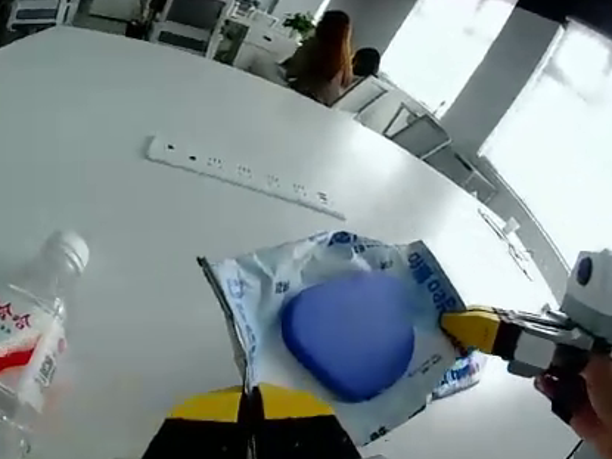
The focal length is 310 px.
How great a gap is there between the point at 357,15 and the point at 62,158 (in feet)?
19.674

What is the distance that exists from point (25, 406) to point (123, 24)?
5.250 m

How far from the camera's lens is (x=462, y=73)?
2.761 metres

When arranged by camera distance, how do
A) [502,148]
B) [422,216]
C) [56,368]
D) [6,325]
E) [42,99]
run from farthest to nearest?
[502,148] → [422,216] → [42,99] → [56,368] → [6,325]

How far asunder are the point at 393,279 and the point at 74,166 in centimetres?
32.2

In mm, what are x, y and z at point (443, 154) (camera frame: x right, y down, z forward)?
(1174, -633, 2395)

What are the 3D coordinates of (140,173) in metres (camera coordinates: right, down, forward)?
(-0.177, -0.064, 0.300)

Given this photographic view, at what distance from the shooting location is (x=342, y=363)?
0.512 feet

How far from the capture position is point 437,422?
0.894 ft

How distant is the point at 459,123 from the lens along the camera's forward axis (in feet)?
8.739

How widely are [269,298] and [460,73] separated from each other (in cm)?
361.7

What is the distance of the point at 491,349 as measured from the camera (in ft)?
0.612

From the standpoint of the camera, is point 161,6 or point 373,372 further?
point 161,6

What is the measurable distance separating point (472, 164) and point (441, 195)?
190.4 centimetres

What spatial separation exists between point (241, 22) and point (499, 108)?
8.140 feet

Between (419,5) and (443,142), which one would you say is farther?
(419,5)

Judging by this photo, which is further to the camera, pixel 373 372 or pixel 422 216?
pixel 422 216

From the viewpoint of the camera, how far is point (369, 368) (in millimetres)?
164

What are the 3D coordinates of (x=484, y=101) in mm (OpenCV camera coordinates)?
(1736, -1206, 2412)

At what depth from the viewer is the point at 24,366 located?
0.088 metres

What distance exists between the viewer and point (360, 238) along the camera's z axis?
0.727 feet

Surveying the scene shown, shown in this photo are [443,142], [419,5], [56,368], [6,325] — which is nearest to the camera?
[6,325]

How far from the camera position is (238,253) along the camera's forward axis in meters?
0.296
